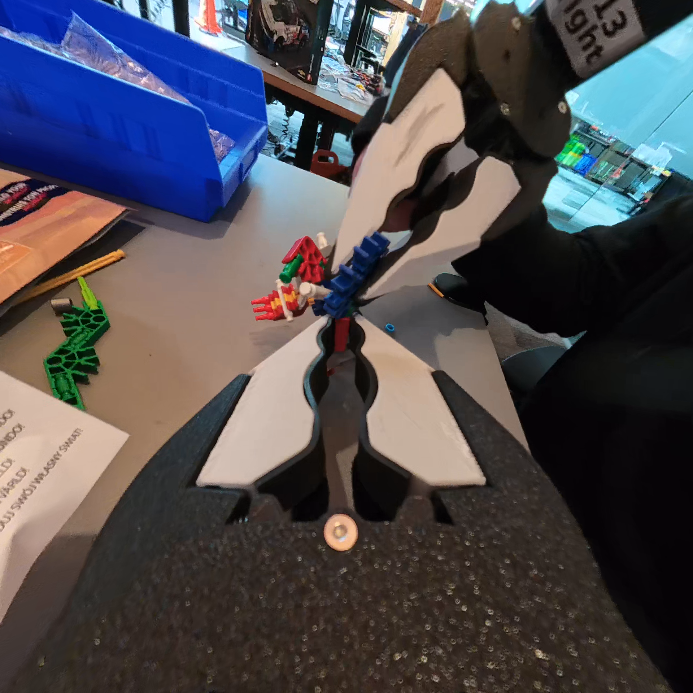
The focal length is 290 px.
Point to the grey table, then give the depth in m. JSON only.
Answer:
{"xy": [187, 300], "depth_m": 0.237}

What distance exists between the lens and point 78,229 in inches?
8.52

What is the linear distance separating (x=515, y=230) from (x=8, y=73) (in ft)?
1.388

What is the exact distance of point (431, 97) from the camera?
0.123 m

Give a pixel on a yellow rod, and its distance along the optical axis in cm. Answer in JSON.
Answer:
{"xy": [75, 273], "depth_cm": 21.3}

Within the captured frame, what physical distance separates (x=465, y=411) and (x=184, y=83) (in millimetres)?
507

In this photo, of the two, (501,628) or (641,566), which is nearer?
(501,628)

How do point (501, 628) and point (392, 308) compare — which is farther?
point (392, 308)

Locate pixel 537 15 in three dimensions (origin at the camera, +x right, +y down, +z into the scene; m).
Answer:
(0.091, -0.158, 0.139)

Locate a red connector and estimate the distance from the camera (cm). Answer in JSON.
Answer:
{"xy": [305, 258], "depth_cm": 13.2}

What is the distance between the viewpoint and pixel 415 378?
0.092 metres

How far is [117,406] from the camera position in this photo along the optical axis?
0.173m

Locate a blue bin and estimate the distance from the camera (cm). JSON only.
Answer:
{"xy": [112, 112], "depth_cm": 22.7}

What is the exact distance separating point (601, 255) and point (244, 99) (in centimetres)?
47.4

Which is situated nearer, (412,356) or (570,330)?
(412,356)

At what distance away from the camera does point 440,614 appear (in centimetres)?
4.2

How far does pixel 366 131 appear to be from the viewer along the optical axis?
12.9 centimetres

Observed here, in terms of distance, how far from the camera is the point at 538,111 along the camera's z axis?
5.55 inches

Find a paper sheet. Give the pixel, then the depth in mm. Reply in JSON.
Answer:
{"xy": [37, 469], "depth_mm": 76}

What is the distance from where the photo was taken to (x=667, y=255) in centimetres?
30.3

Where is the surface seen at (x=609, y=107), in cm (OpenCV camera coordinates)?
(271.2, -246.6, 299.9)

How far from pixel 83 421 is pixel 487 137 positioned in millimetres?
203
